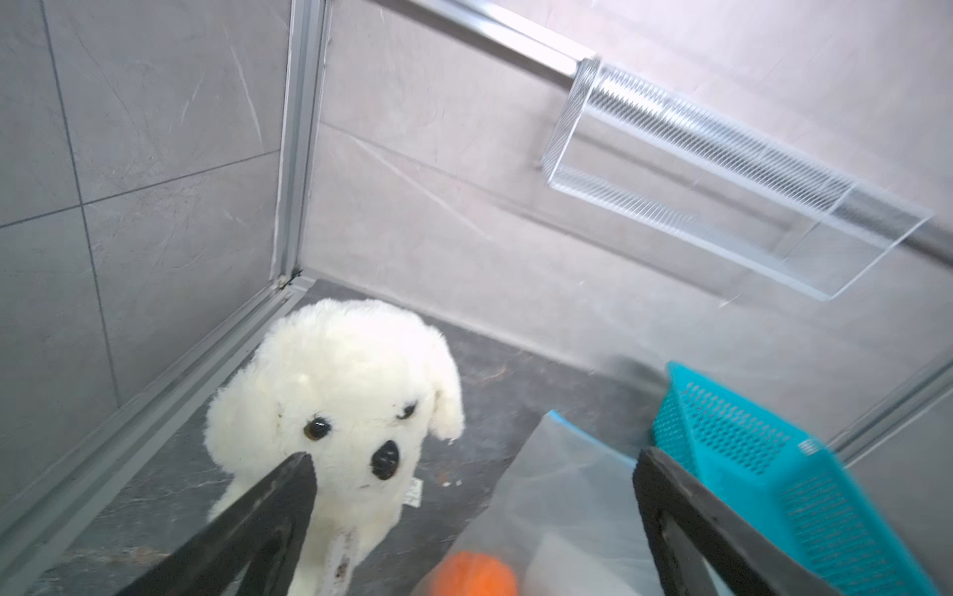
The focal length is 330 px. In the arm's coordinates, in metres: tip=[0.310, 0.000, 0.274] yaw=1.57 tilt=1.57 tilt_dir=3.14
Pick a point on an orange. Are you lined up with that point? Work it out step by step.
Orange: at (471, 574)
Spot straight below the gripper: below the picture
Error right in the picture ≈ 0.067 m
Error up in the picture ≈ 0.060 m
Picture right, in the arm's axes = (cos(yaw), sin(yaw)) = (cos(1.57), sin(1.57)) = (0.001, 1.000)
Picture up, in the arm's axes = (-sin(yaw), cos(yaw)) = (-1.000, 0.001)
Move = error right × picture right + error up × picture up = 0.067 × (0.001, 1.000) + 0.060 × (-1.000, 0.001) = (-0.060, 0.067) m
New position = tip + move = (0.310, 0.000) + (-0.060, 0.067) = (0.250, 0.067) m
Distance to move = √((-0.060)² + 0.067²) = 0.090 m
Lined up (within 0.02 m)? 0.090 ≥ 0.02, so no
